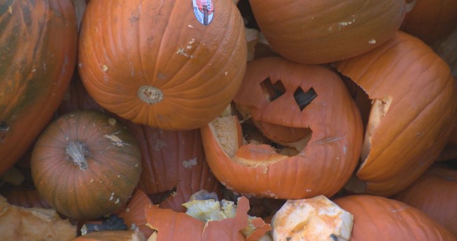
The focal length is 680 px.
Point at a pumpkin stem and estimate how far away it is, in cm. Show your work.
Location: (77, 154)
Edge pixels: (70, 140), (86, 169)
Size in pixels = √((86 - 70)² + (169 - 140)²) = 33 px
True size ≈ 4.8 cm
Distance = focal length × true size / size in pixels = 680 × 4.8 / 33 = 98.9 cm
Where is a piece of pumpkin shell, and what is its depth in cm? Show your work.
Location: (172, 165)
Edge pixels: (131, 121), (218, 194)
Size in pixels = √((218 - 131)² + (194 - 121)²) = 114 px
True size ≈ 19.3 cm
Distance = focal length × true size / size in pixels = 680 × 19.3 / 114 = 115.1 cm
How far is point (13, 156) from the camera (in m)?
1.059
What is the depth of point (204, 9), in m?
0.982
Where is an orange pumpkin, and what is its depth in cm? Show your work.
Location: (291, 127)
Edge pixels: (210, 165), (355, 104)
Size in pixels = √((355 - 210)² + (165 - 104)²) = 157 px
True size ≈ 25.4 cm
Distance = focal length × true size / size in pixels = 680 × 25.4 / 157 = 110.0 cm
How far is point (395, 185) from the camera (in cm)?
116.6
